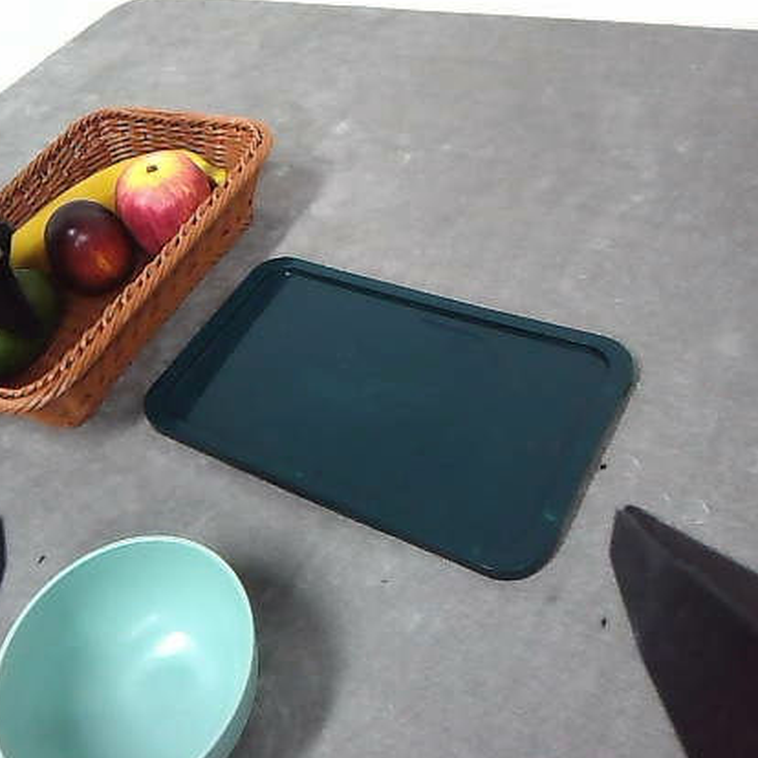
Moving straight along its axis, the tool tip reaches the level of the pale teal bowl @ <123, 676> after 21.1cm.
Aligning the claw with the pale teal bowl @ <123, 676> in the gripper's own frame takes 9.0cm left and 22.7cm down.
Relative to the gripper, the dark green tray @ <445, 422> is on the right.
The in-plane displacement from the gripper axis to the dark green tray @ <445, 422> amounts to 7.9cm right and 14.6cm down.
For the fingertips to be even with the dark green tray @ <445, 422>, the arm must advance 32.0cm.
